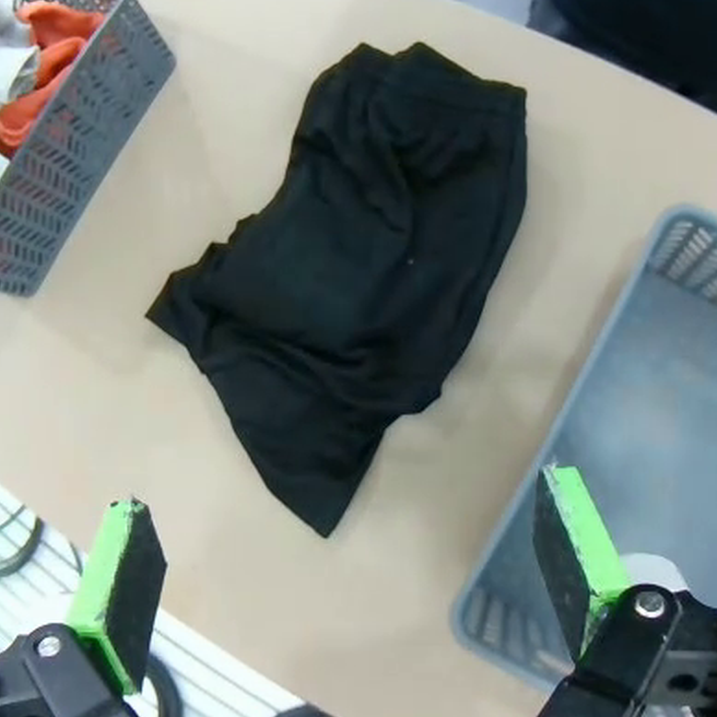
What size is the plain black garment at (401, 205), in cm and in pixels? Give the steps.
Actual span ≈ 33.5 cm
Edge pixels: (234, 430), (493, 83)
Span in pixels = sqrt((493 - 234)^2 + (430 - 83)^2) = 433 px
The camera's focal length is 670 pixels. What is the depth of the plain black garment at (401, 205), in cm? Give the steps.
Distance = focal length * actual span / span in pixels = 670 * 33.5 / 433 = 51.8 cm
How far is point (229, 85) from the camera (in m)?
0.580
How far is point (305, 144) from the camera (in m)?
0.531
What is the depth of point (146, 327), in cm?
55.9
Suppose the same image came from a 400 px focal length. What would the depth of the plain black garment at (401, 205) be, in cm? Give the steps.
Distance = focal length * actual span / span in pixels = 400 * 33.5 / 433 = 30.9 cm
